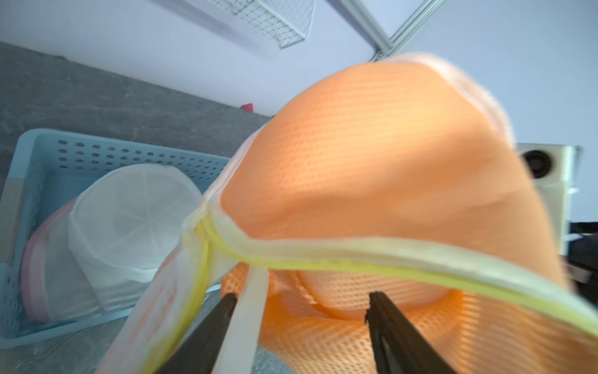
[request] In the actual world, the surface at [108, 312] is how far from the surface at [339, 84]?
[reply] It comes to 0.359 metres.
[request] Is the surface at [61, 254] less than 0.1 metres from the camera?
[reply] no
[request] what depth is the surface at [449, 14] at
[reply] Depth: 0.602 metres.
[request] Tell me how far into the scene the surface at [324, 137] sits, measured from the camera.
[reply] Around 0.102 metres.
